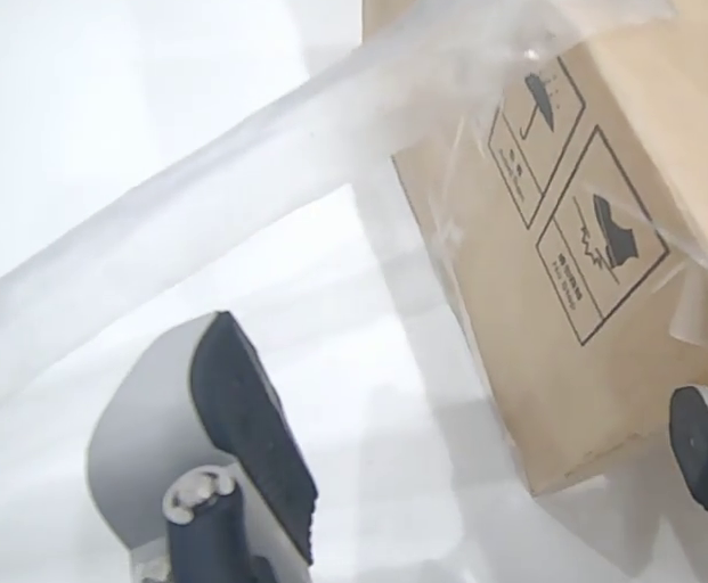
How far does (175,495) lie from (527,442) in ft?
0.473

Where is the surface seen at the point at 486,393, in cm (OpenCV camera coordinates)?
(5.6, 4.4, 23.0)

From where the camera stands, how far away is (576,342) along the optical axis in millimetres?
136

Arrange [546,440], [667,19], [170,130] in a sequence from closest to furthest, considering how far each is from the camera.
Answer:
[667,19], [546,440], [170,130]

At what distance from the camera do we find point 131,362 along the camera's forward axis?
250mm

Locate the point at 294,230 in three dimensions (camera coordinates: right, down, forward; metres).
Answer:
(-0.027, -0.029, 0.279)

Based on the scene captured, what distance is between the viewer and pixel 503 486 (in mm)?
215

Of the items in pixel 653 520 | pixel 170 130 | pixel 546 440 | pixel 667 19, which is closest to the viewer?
pixel 667 19

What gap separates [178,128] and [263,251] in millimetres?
85

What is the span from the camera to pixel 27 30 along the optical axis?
338 millimetres

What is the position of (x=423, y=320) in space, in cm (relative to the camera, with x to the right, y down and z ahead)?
(3.1, 1.3, 25.3)

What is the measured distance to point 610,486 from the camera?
0.693 feet

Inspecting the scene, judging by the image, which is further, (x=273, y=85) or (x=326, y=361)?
(x=273, y=85)

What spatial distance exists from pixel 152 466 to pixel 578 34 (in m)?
0.109

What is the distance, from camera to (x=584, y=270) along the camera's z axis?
4.86 inches

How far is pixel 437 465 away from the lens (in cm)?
22.2

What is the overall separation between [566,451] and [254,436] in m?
0.105

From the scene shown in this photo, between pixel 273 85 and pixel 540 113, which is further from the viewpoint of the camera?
pixel 273 85

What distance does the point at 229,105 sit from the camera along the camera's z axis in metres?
0.316

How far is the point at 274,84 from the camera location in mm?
323

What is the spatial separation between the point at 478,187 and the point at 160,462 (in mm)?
127
